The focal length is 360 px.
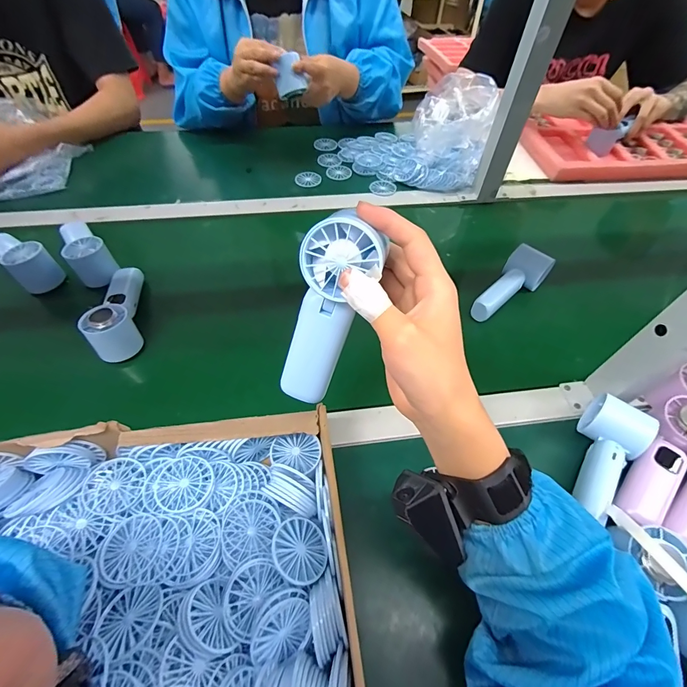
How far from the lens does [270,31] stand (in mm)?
743

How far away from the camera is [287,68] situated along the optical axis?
0.609 meters

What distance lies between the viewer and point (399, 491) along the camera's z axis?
23.7 centimetres

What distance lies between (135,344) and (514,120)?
65.1 cm

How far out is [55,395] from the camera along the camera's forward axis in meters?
1.079

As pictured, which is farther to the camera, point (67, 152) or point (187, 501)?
point (67, 152)

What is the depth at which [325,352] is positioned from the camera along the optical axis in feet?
0.924

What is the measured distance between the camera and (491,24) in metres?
0.857

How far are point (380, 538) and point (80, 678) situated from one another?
0.843 feet

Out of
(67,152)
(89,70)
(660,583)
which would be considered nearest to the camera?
(660,583)

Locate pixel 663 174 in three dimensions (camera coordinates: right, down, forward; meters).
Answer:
(0.620, -0.328, 0.705)

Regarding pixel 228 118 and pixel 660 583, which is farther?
pixel 228 118

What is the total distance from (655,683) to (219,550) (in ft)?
0.979

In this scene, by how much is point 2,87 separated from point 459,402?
1.186 m

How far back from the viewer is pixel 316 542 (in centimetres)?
31.4

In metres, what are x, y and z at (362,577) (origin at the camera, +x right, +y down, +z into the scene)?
(0.018, 0.223, 0.348)

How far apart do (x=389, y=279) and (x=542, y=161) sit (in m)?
0.679

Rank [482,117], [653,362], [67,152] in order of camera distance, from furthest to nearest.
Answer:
[67,152]
[482,117]
[653,362]

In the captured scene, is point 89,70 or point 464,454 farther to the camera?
point 89,70

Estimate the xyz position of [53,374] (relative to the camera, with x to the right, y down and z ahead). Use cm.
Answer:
(-81.7, 8.8, 102.7)

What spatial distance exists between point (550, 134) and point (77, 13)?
1.023 metres

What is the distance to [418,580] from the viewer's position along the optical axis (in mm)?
338

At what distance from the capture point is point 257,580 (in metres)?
0.289
